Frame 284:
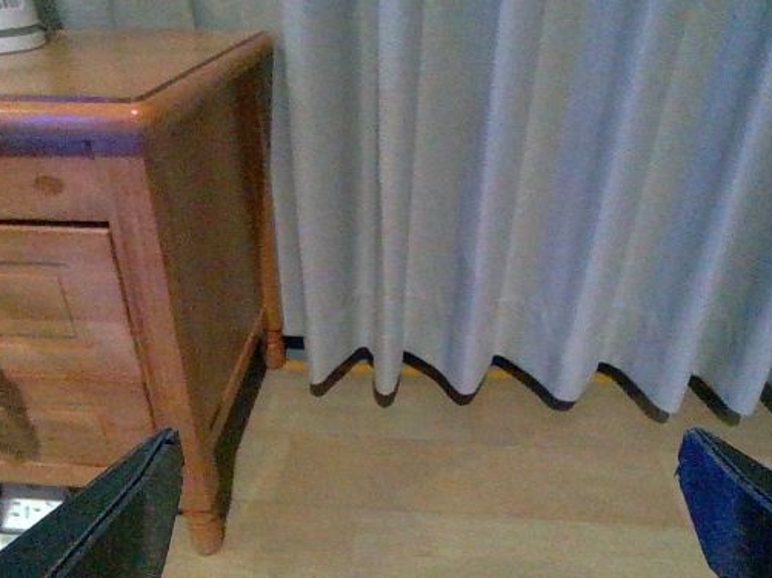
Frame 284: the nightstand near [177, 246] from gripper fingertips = 18 inches
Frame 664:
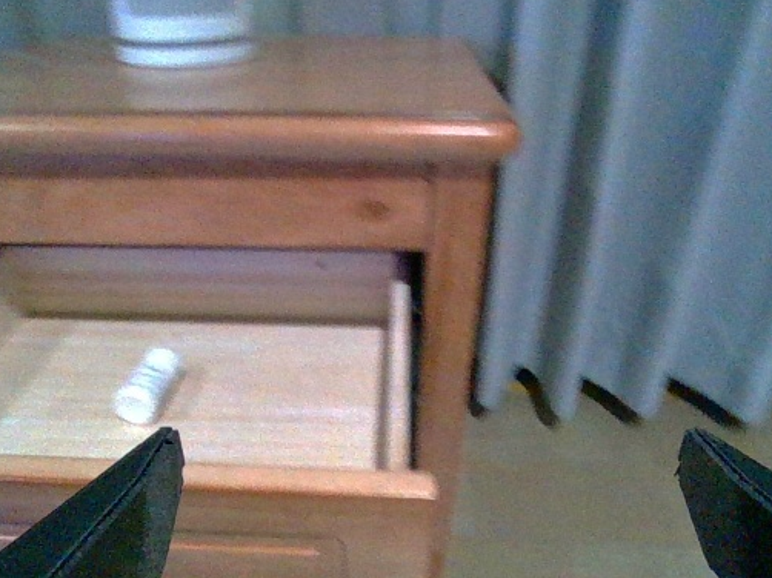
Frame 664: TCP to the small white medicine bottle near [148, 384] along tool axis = 11 inches
